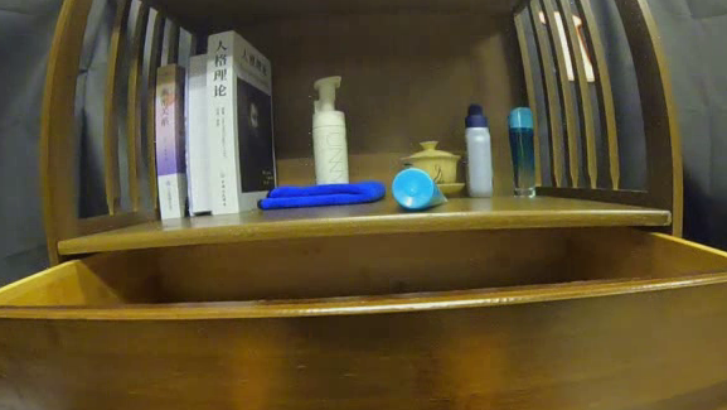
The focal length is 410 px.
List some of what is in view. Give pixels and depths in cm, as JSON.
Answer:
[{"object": "brown wooden drawer", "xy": [368, 369], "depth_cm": 12.2}]

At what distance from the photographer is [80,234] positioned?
33.1 centimetres

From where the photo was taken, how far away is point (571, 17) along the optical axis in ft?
1.337

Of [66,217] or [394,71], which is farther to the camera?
[394,71]

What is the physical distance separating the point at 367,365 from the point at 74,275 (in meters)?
0.300

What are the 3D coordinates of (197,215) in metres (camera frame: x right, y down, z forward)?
(-0.212, 0.008, 0.502)

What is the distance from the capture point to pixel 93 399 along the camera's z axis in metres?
0.123

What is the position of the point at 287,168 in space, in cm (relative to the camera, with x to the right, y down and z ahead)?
(-11.9, -7.0, 65.2)

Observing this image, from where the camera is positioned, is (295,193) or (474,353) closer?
(474,353)

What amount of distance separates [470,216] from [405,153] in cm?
37.9

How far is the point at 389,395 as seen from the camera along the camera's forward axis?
12.2 centimetres

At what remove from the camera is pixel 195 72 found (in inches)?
19.05

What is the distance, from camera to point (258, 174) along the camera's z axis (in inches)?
21.95

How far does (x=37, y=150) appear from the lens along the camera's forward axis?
75.4 cm

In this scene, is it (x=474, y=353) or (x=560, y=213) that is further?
(x=560, y=213)

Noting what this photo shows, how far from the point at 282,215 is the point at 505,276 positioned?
0.740 feet

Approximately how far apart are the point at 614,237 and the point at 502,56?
0.450m

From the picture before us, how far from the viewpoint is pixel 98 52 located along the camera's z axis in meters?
0.897
